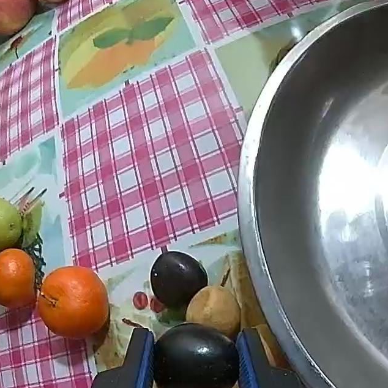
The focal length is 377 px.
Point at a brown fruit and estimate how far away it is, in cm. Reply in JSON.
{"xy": [212, 310], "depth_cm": 16.2}
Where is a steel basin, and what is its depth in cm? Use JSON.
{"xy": [254, 165], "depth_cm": 16.0}
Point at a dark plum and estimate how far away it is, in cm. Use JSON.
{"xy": [193, 370], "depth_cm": 11.0}
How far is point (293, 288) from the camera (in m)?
0.15
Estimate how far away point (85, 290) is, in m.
0.19
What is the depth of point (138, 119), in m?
0.23
